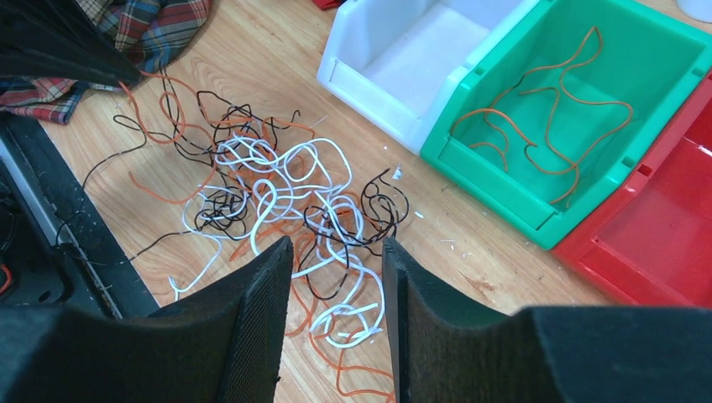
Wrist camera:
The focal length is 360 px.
<question>Where, left or right, would the cloth at <152, 27> be in a left-right mirrored copy of the picture?</question>
<answer>right</answer>
<question>Which way should a virtual pan shift the view, right or left, so that the cloth at <152, 27> drifts toward the centre?</question>
<answer>left</answer>
